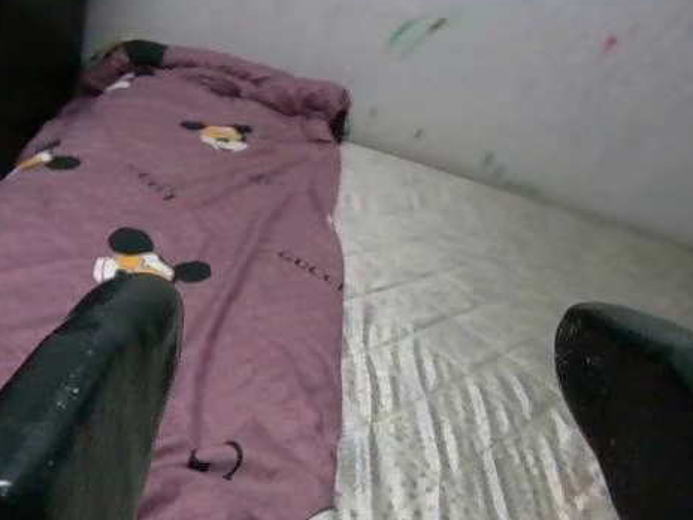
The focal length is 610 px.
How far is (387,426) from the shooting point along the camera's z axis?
66.7 centimetres

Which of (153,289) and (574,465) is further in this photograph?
(574,465)

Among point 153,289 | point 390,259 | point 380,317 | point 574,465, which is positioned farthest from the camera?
point 390,259

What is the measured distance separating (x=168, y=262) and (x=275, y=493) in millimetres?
370

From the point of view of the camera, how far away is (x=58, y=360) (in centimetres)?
6.8

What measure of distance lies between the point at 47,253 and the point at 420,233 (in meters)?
0.654

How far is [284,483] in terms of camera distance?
19.89 inches

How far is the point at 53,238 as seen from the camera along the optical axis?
0.733m

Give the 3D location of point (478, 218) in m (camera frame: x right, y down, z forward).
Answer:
(0.281, -0.087, 1.305)

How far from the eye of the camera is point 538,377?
84.7cm

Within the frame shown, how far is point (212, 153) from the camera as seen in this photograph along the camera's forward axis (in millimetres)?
1073

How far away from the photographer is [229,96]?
4.339 ft

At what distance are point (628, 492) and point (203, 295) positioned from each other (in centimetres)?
67.2

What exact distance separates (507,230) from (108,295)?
126.8 centimetres

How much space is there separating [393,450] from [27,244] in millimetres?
485

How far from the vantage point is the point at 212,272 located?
0.768 m

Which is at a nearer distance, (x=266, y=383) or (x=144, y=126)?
(x=266, y=383)

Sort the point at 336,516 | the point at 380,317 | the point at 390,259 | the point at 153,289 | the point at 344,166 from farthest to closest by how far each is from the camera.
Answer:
the point at 344,166 > the point at 390,259 > the point at 380,317 > the point at 336,516 > the point at 153,289

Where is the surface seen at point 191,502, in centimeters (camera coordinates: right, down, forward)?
(-11.0, 17.3, 42.6)

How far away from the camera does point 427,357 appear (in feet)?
2.637

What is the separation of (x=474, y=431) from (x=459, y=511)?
12.6 cm

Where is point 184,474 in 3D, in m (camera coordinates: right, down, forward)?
(-0.119, 0.158, 0.439)

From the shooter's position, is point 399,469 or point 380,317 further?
point 380,317
